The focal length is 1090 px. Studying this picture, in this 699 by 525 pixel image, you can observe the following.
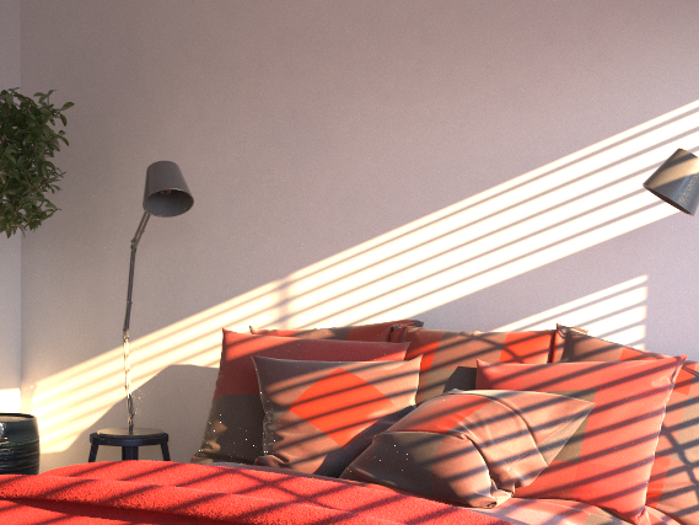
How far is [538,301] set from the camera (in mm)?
4192

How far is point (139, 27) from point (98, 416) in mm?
1797

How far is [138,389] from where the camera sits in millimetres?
5115

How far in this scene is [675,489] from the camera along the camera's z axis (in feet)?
11.0

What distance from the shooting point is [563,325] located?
4.14 metres

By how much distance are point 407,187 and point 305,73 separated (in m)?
0.69

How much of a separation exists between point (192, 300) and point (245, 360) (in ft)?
3.16

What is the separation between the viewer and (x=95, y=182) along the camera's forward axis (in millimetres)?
5275

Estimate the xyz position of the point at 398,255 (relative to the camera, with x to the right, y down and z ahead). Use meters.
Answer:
(0.20, -0.03, 4.50)

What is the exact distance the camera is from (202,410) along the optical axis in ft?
16.2

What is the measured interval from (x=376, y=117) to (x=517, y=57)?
641 mm

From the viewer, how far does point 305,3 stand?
476cm

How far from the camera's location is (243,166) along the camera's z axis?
488 centimetres

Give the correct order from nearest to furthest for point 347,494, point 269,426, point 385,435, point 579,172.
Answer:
1. point 347,494
2. point 385,435
3. point 269,426
4. point 579,172

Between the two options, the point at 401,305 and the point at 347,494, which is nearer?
the point at 347,494

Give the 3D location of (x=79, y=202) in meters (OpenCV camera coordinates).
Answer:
(-1.27, -0.27, 5.32)

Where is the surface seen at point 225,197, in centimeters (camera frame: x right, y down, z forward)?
(-54, -28, 492)

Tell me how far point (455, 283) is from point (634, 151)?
865mm

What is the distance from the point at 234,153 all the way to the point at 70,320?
1.20 meters

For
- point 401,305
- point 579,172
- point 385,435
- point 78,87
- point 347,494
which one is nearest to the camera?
point 347,494

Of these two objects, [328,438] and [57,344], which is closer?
[328,438]

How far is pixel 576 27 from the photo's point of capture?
4175 mm

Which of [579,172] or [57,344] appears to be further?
[57,344]
